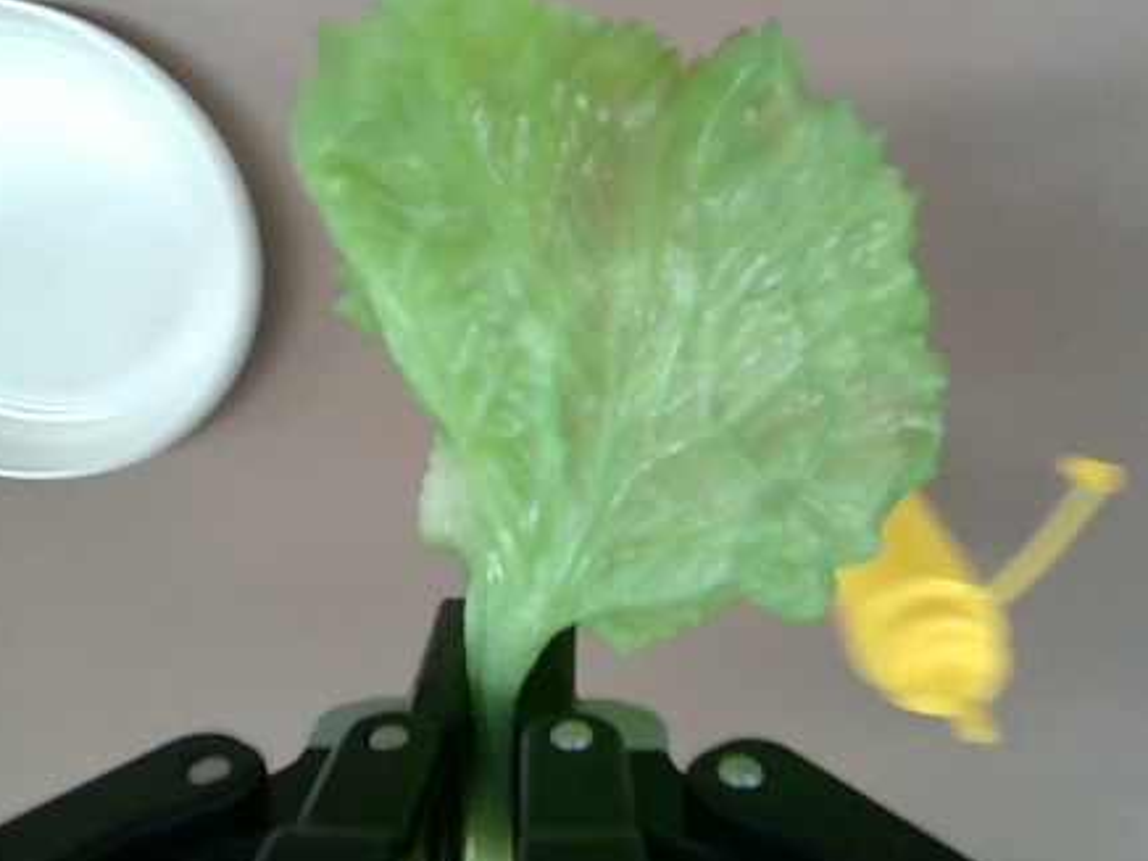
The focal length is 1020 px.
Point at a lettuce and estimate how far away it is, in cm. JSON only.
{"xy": [627, 261], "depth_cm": 12.9}
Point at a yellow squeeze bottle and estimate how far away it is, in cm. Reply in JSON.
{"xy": [925, 630], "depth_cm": 32.9}
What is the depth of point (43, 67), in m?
0.395
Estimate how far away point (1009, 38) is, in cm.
41.4
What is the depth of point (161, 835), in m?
0.101
